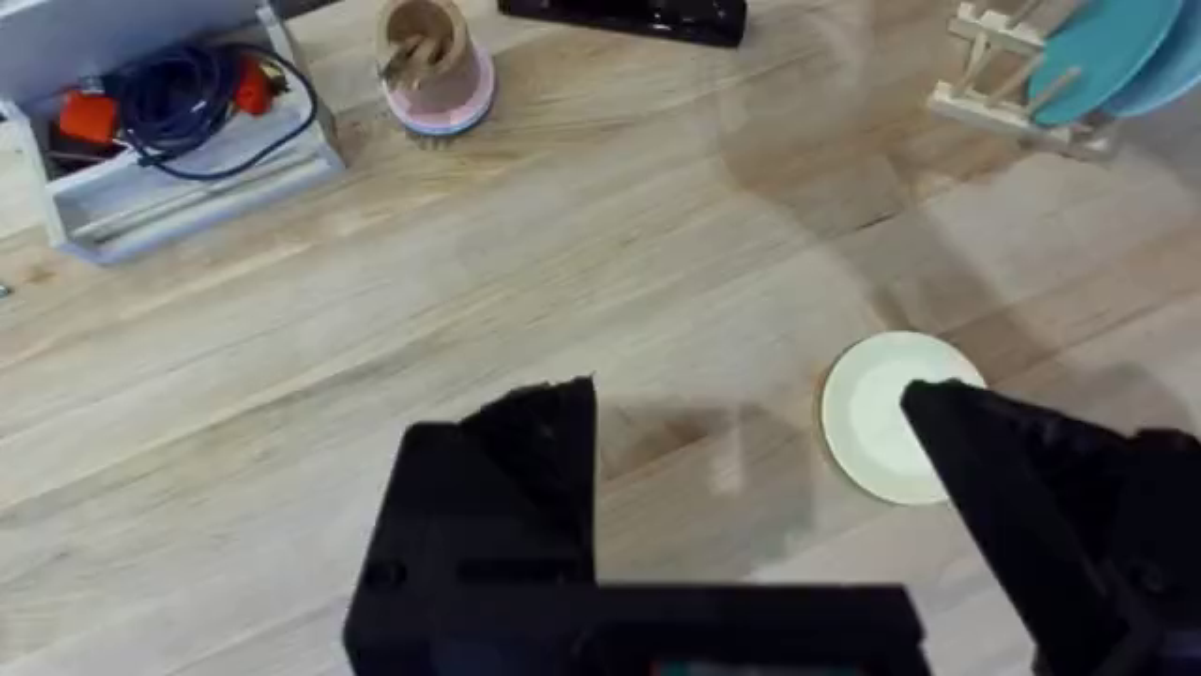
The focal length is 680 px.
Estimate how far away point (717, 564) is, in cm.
44.3
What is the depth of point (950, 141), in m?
0.500
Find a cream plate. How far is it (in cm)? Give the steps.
Position in the image: (879, 417)
Opposite edges: (869, 492), (921, 333)
Apparent span = √((921 - 869)² + (492 - 333)²) = 167 px
Physical span ≈ 11.3 cm
Depth = focal length · physical span / apparent span = 680 · 11.3 / 167 = 46.0 cm
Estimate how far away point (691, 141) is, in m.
0.500
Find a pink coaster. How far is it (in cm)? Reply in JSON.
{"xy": [449, 115], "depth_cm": 48.2}
